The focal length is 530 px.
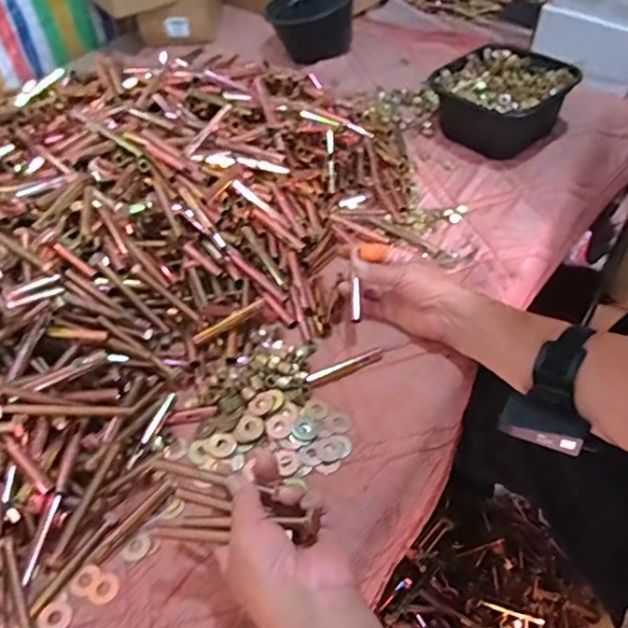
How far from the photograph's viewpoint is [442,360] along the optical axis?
0.53 meters

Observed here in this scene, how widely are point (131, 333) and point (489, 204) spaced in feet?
1.50

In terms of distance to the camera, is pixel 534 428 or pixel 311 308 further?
pixel 311 308

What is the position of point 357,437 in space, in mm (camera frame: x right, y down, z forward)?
(41, 116, 485)

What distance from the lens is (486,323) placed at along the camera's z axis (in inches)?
19.38

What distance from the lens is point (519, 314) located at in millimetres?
484

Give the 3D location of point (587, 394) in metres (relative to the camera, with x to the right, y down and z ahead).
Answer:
(0.224, 0.066, 0.420)

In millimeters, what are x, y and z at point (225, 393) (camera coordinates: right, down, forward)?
(-85, 78, 511)

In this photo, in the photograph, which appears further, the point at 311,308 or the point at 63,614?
the point at 311,308

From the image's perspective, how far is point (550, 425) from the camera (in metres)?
0.43

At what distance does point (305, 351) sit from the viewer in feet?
1.78

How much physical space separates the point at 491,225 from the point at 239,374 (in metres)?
0.36

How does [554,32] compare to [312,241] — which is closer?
[312,241]

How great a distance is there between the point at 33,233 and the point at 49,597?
0.34m

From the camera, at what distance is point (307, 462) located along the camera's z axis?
0.47 meters

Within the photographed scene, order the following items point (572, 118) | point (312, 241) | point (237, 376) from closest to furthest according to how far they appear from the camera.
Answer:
point (237, 376)
point (312, 241)
point (572, 118)

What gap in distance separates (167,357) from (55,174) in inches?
10.63

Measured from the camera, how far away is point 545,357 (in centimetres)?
44.4

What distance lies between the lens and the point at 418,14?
43.26 inches

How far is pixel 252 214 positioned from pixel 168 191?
97 mm

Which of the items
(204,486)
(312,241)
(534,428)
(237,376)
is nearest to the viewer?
(204,486)

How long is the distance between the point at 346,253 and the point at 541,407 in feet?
0.84

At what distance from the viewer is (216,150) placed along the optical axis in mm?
683
